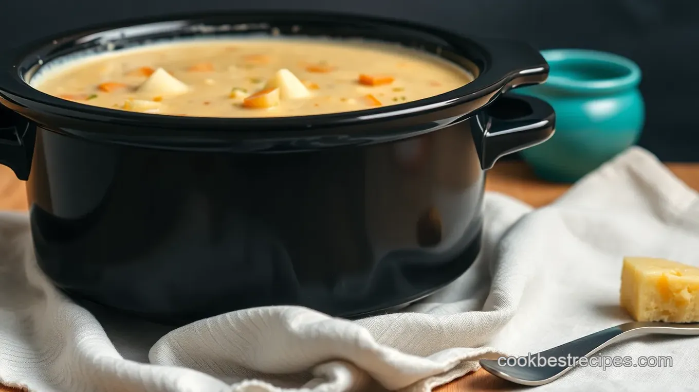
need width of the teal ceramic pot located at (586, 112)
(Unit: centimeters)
9 centimeters or so.
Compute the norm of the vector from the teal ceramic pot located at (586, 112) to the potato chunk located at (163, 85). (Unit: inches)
It comes to 13 inches.
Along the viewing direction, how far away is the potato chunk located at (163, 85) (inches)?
Approximately 29 inches.
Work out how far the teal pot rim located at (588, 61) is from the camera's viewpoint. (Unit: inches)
Roughly 39 inches.
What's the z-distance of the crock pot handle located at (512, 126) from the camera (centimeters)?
Roughly 72 centimeters from the viewpoint.
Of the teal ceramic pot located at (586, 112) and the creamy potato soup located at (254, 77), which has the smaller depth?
The creamy potato soup sits closer.
